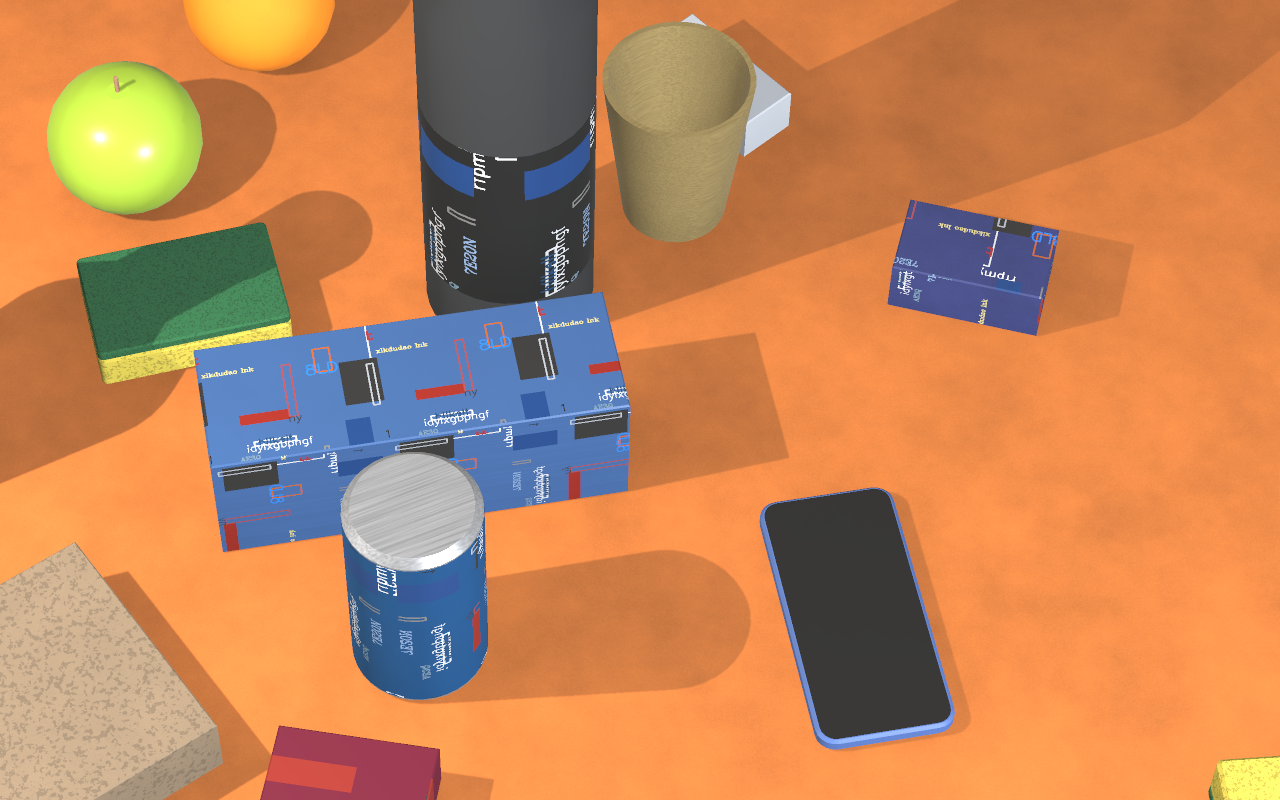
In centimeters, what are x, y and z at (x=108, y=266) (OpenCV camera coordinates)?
(-27.5, -6.9, 174.6)

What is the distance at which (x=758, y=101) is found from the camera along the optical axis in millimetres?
1821

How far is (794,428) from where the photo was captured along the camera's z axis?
172.8 cm

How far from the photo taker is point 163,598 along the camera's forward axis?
1.66m

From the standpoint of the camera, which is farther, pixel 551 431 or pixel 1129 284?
pixel 1129 284

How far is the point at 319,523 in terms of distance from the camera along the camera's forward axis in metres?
1.67

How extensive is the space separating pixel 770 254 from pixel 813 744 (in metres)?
0.30

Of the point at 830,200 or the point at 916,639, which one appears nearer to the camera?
the point at 916,639

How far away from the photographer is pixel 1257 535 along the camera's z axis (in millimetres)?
1695

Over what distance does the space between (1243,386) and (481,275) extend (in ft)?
1.31

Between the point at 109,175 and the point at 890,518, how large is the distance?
44.2 centimetres

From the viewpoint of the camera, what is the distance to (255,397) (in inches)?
64.59

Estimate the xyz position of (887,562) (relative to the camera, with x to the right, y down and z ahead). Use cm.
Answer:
(12.3, 8.0, 167.1)

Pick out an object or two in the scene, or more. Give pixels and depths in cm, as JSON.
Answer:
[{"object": "box", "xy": [972, 267], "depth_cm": 175.1}]

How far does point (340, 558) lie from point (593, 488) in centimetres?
13.1

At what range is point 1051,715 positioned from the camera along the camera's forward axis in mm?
1630

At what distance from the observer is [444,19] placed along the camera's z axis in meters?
1.57
